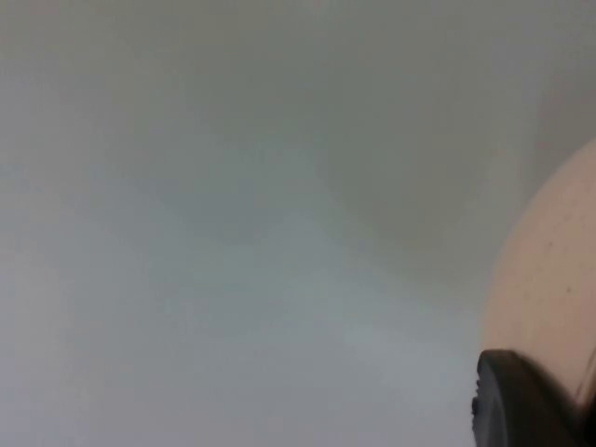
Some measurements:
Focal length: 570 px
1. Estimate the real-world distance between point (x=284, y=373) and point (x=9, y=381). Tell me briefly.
As the crow flies, point (x=284, y=373) to point (x=9, y=381) is 115 mm.
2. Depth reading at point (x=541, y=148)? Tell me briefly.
The depth of point (x=541, y=148) is 229 mm.
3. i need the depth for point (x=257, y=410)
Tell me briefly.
The distance between the lens and point (x=257, y=410) is 251 mm.
